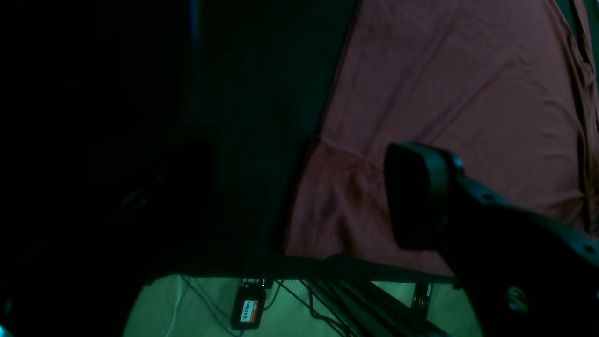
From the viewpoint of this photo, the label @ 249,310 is 0.846m away.
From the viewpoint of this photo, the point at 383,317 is 0.358m away.
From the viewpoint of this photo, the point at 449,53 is 0.254m away.
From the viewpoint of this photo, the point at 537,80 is 0.336m away.
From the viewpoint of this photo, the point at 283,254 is 0.186m away.
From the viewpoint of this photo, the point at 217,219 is 0.166m away.
